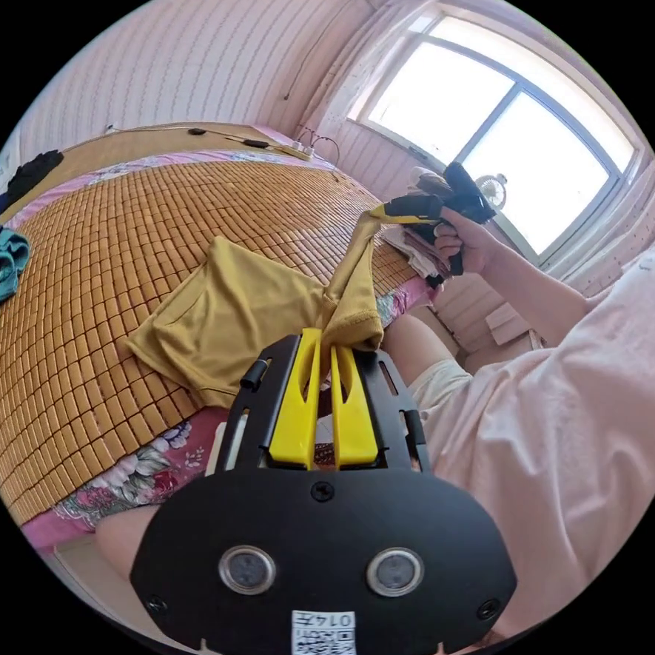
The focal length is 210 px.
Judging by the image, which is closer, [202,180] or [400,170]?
[202,180]

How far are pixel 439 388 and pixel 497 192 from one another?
2027mm

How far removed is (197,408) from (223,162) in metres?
1.264

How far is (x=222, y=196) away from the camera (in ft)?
2.306

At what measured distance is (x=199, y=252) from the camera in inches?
20.38

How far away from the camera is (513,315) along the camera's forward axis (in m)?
1.424

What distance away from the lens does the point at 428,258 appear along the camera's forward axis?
38.23 inches

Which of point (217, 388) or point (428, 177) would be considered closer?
point (217, 388)

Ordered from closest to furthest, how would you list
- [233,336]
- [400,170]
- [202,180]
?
[233,336] → [202,180] → [400,170]

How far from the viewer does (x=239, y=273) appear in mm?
528

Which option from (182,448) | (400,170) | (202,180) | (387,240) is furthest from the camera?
(400,170)

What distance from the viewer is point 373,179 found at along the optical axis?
2.046 metres

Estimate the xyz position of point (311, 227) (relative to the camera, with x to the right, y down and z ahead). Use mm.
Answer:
(-68, -426, 828)

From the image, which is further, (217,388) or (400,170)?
(400,170)

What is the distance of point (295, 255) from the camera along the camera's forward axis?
2.246 ft

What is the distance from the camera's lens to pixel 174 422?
1.013ft

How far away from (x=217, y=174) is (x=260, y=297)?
823 millimetres

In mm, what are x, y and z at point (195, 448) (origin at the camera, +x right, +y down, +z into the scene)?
(-265, 242, 327)

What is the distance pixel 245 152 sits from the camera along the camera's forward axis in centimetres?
105.9

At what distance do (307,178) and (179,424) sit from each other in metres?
1.429

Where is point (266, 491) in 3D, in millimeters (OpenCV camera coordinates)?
(-17, 45, 45)

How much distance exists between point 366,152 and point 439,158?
2.756ft

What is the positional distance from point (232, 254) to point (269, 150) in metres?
1.377
